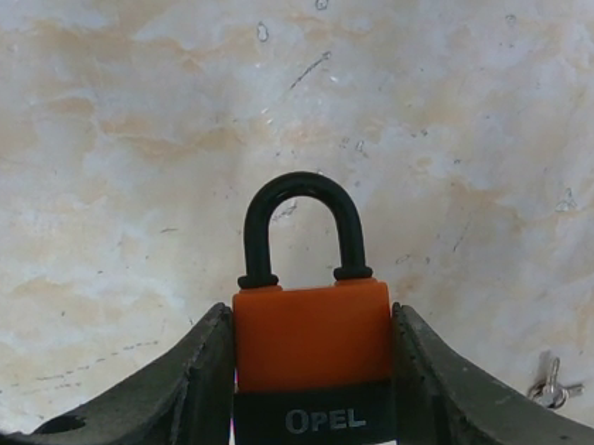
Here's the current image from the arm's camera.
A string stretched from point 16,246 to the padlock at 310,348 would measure 12 cm.
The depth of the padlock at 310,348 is 14 cm.
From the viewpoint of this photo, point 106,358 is 23 cm away.
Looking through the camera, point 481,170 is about 24 cm away.
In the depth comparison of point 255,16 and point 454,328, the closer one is point 255,16.
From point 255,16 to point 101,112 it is 6 cm.
